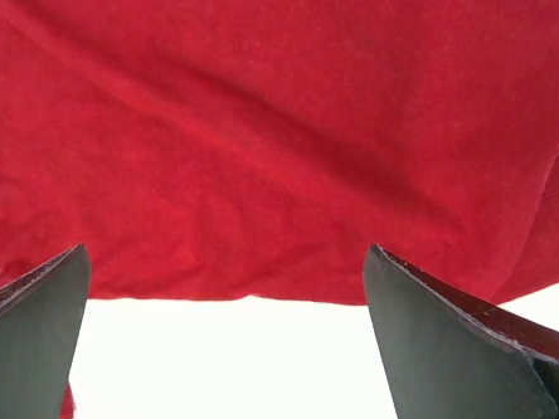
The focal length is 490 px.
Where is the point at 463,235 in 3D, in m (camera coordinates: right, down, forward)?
(0.098, 0.014, 0.276)

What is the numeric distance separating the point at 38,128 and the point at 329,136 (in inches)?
7.45

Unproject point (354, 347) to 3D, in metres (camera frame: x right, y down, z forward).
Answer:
(0.044, 0.083, 0.305)

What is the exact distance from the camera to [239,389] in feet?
1.06

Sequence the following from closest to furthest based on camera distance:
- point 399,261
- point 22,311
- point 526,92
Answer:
point 22,311
point 399,261
point 526,92

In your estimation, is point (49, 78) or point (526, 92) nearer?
point (526, 92)

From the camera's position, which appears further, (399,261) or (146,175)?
(146,175)

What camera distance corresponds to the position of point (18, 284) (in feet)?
0.36

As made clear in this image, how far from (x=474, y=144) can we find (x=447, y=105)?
0.081ft

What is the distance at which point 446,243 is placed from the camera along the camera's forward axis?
27.8 centimetres

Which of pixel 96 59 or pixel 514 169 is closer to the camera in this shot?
pixel 514 169

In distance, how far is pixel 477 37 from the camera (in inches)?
10.19

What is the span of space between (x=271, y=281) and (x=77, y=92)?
17.1 centimetres

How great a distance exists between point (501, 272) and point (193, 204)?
17.7 centimetres

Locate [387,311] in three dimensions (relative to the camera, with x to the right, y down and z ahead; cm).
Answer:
(2.8, 2.7, 13.4)

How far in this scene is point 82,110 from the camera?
0.30 metres

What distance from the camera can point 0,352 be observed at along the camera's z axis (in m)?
0.09

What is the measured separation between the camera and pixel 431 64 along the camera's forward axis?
265mm

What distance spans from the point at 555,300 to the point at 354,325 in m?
0.11

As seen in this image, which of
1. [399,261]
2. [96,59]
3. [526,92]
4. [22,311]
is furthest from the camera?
[96,59]

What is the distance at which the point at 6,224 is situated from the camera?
325 mm

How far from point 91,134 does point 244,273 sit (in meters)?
0.13

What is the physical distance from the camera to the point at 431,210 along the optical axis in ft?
0.91
